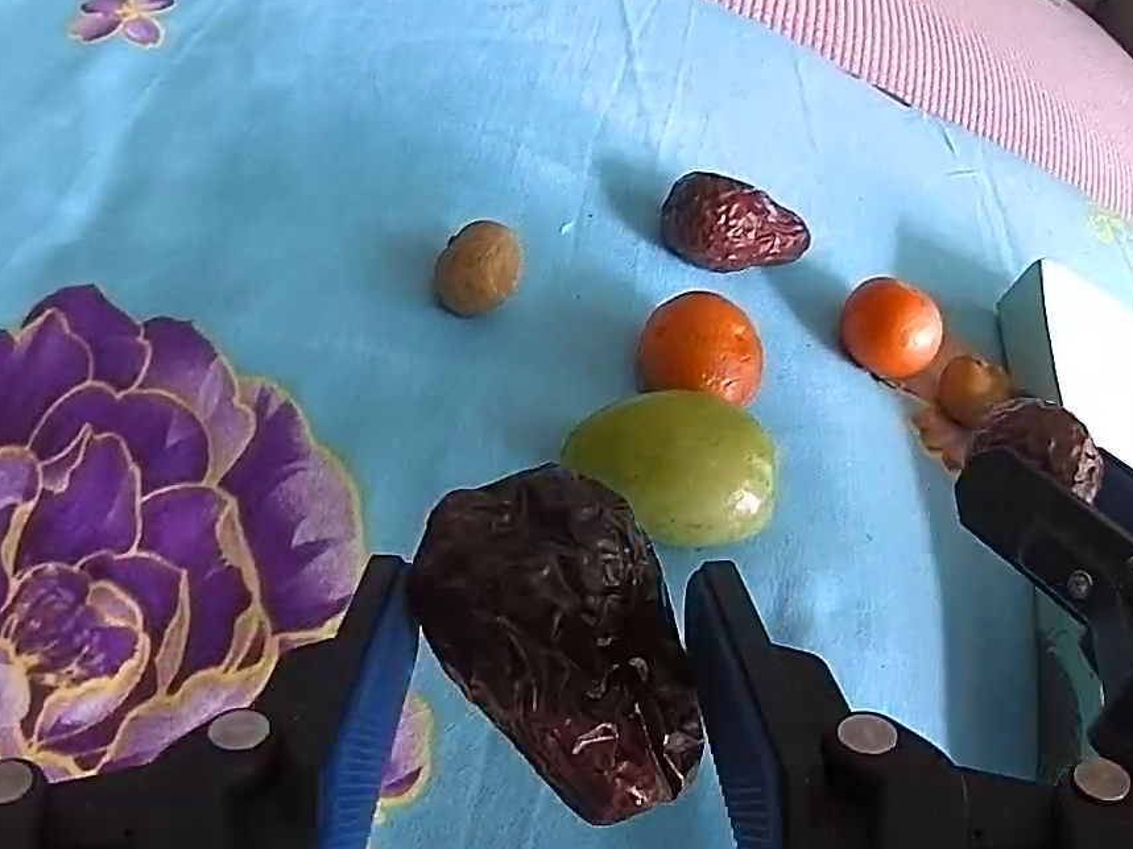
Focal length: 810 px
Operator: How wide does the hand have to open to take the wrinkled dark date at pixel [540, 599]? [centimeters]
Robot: 3.2 cm
